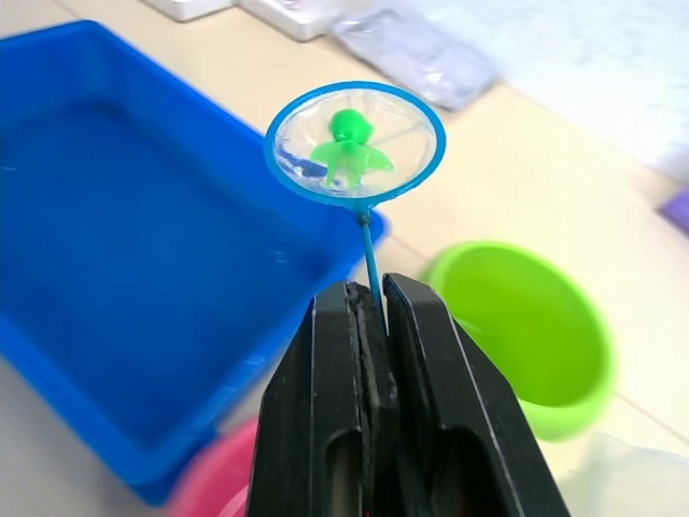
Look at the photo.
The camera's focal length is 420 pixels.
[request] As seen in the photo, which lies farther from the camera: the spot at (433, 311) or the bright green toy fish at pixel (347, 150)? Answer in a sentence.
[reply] The farther one is the bright green toy fish at pixel (347, 150).
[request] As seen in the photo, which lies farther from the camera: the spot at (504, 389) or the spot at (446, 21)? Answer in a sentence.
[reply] The farther one is the spot at (446, 21).
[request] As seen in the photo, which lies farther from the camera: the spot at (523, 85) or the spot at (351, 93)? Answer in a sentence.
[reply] The farther one is the spot at (523, 85).
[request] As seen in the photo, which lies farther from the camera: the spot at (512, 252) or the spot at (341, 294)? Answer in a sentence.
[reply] The farther one is the spot at (512, 252).
